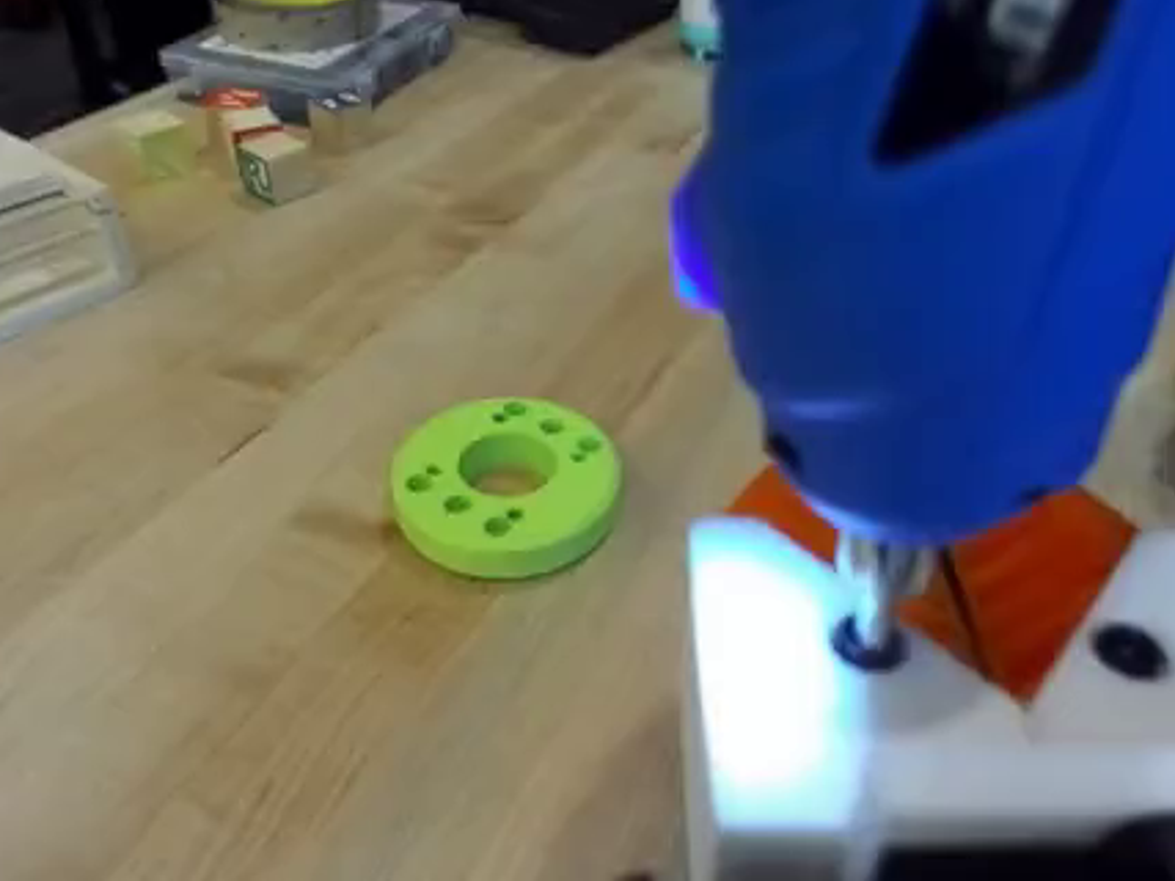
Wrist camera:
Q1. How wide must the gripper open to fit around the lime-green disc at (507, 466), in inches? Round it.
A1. roughly 3 inches

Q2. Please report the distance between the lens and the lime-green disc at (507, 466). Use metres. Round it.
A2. Roughly 0.41 metres.

